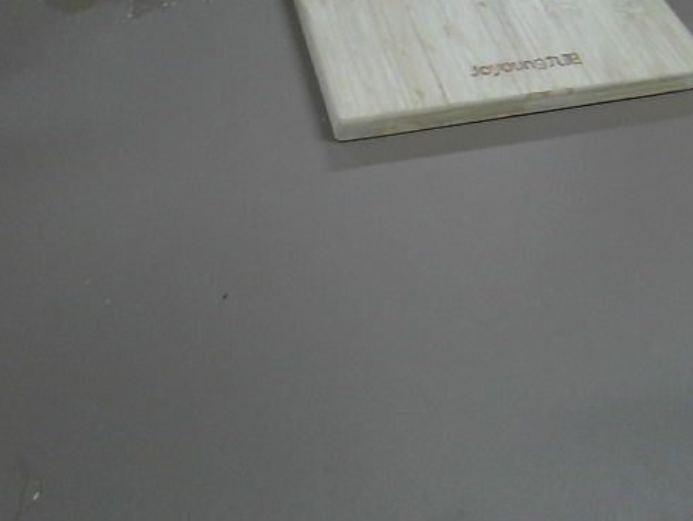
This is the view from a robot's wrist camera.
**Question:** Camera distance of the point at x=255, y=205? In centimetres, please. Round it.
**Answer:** 34 cm

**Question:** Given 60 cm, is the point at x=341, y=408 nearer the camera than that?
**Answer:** yes

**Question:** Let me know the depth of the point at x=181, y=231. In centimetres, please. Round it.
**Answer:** 33 cm

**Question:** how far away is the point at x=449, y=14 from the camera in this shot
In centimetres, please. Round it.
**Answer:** 40 cm

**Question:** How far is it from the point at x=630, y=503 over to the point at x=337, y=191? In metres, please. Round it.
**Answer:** 0.20 m

